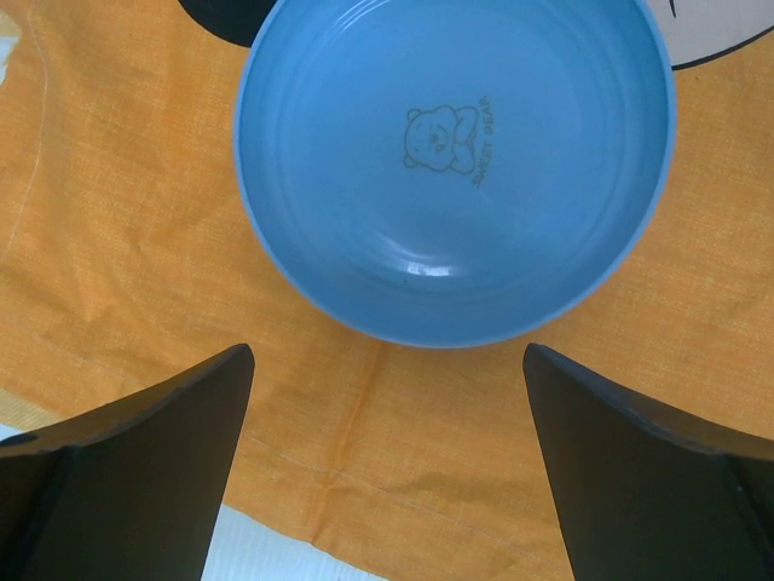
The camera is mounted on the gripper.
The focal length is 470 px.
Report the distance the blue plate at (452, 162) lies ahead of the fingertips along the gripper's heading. Around 12.0 cm.
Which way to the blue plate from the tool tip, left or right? Right.
